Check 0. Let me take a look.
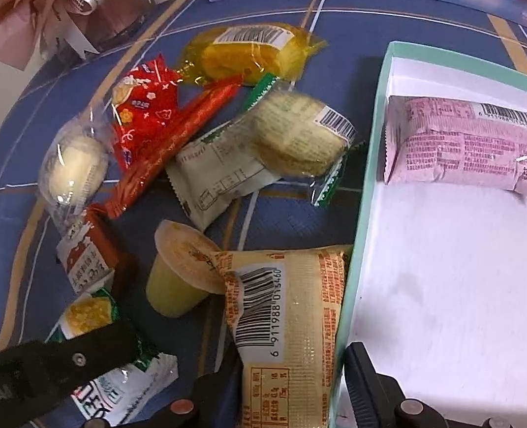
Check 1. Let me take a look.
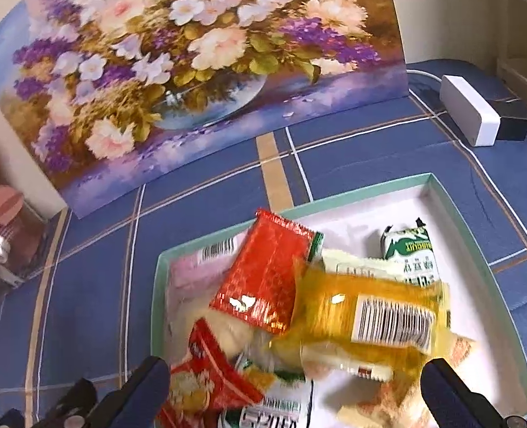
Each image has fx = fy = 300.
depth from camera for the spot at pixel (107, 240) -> 41.6 centimetres
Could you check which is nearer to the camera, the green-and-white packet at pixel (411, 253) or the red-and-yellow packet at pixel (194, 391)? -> the red-and-yellow packet
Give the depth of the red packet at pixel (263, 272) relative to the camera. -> 23.4 centimetres
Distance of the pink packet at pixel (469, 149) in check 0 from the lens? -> 12.1 centimetres
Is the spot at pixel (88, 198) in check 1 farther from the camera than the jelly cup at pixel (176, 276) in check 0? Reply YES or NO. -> YES
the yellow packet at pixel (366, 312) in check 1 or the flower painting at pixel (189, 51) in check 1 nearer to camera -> the yellow packet
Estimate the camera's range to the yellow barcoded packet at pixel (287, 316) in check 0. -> 10.9 centimetres
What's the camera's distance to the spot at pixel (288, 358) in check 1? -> 19.8 centimetres
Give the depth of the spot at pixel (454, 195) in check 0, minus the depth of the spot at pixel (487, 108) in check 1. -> -13.0 centimetres
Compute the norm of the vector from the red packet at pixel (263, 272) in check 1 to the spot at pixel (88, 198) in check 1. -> 39.2 centimetres
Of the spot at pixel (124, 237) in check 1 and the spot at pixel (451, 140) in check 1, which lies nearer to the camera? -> the spot at pixel (451, 140) in check 1
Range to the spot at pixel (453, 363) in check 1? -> 15.6 centimetres
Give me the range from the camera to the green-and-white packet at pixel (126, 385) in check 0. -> 11.2 centimetres
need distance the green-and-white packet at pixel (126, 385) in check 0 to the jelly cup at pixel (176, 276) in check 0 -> 5.8 centimetres
